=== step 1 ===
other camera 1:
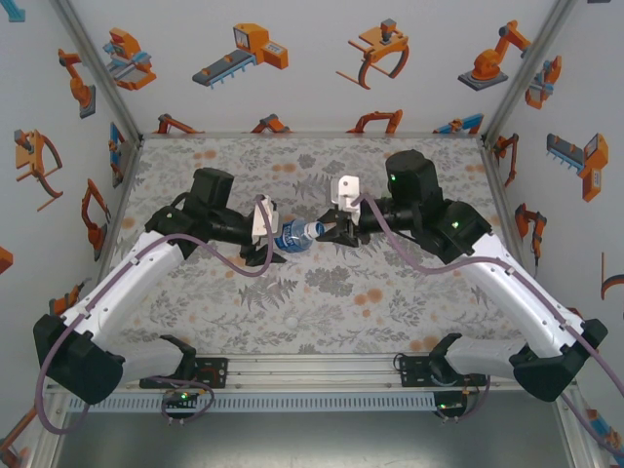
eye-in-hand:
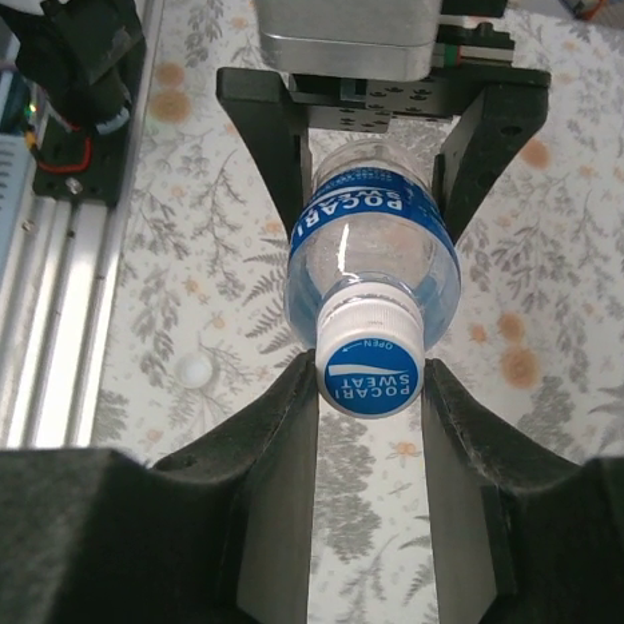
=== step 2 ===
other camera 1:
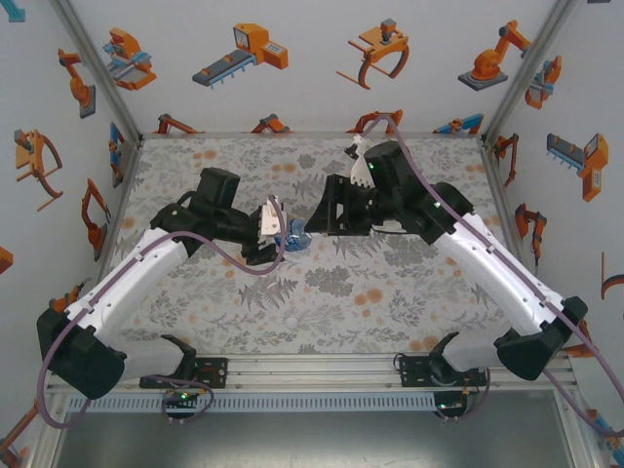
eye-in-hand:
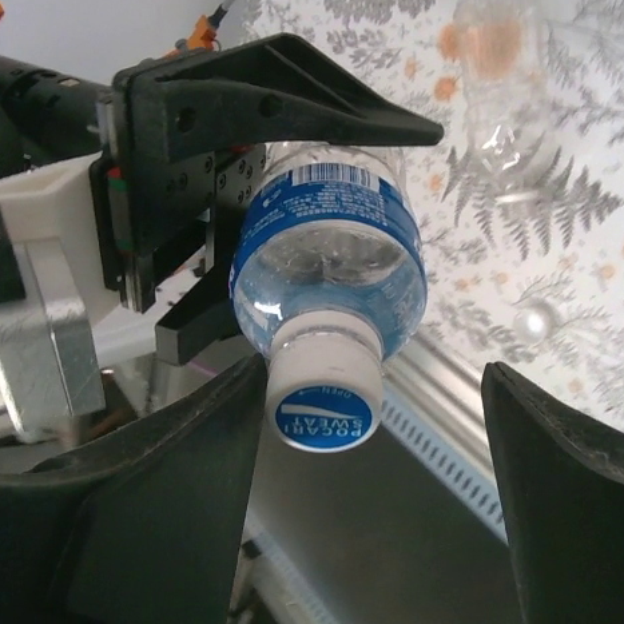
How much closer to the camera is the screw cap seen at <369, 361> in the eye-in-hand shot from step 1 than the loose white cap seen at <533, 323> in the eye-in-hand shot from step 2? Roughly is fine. 305 millimeters.
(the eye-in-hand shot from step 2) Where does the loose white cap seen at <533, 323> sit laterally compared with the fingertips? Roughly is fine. 129 millimeters right.
